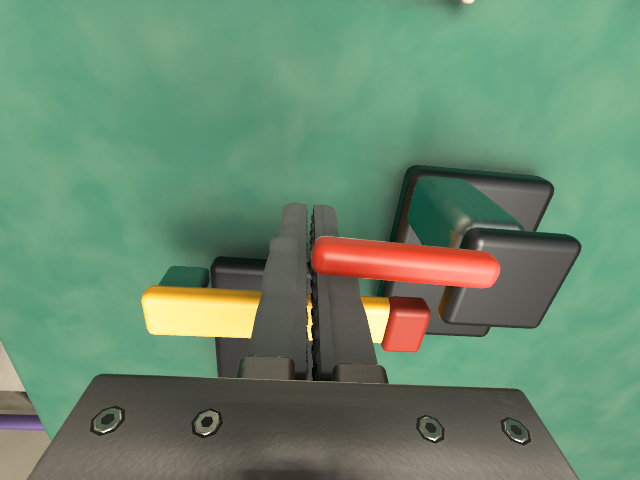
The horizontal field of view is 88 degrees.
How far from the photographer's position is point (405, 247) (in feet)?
0.33

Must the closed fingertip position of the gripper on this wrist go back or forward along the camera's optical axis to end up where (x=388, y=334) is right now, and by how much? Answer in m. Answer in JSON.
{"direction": "forward", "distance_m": 0.025}

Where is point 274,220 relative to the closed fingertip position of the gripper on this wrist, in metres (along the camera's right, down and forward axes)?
(-0.028, -0.004, 0.077)

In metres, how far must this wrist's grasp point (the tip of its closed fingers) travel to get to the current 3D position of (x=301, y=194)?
0.07

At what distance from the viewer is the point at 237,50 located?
191 mm

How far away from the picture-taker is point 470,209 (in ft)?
0.51

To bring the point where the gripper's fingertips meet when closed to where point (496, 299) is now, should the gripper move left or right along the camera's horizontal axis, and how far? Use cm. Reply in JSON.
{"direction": "right", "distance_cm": 8.4}

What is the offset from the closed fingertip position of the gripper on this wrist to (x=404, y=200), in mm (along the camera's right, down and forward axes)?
(62, -16, 52)

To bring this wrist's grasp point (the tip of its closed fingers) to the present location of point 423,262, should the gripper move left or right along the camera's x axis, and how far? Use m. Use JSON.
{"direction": "right", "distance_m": 0.037}

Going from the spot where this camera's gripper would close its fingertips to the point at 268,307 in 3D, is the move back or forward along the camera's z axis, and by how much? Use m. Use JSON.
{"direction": "back", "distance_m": 0.075}

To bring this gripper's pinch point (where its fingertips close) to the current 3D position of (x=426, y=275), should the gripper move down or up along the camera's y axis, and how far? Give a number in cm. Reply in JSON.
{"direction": "down", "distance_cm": 2.2}

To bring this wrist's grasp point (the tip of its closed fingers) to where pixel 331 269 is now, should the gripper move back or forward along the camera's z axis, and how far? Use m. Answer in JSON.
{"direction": "back", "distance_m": 0.070}

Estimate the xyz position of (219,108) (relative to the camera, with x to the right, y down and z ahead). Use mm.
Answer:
(-63, -82, 206)

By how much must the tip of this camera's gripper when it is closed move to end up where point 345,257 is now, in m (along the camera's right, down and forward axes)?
(0.013, 0.016, -0.071)

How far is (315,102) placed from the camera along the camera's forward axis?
0.678ft

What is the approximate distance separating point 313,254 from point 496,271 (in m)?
0.06

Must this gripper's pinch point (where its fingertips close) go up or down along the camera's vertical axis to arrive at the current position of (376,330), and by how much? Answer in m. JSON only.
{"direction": "down", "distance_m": 0.064}

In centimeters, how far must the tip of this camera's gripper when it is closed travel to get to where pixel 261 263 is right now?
8.6
